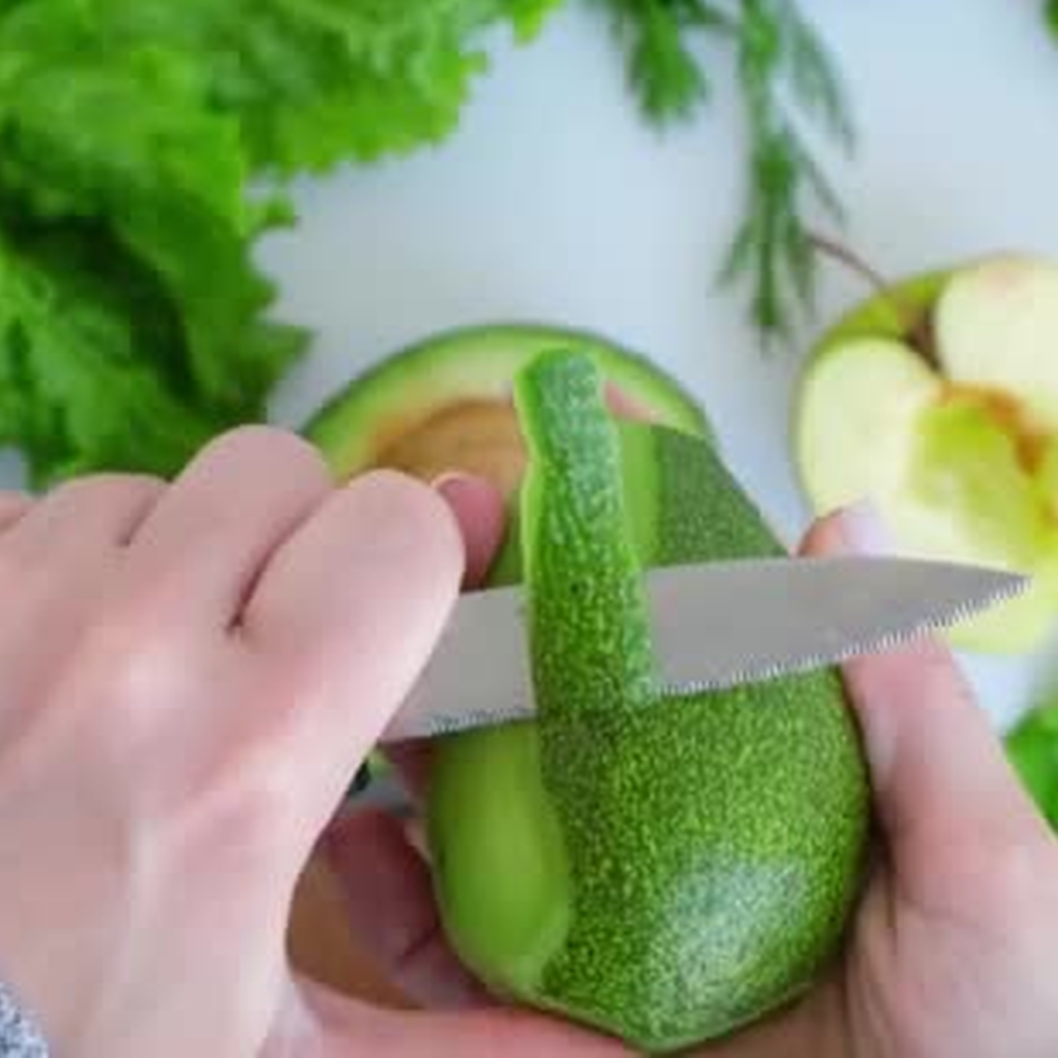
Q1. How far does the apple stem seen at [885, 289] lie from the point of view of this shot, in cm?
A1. 71.7cm

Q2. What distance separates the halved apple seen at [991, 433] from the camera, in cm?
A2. 71.9cm

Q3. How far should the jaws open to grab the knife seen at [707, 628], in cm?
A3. 2.0cm

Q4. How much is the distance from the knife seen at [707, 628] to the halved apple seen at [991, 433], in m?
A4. 0.173m

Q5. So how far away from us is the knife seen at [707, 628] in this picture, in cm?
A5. 56.3cm

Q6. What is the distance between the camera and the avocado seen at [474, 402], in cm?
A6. 68.4cm

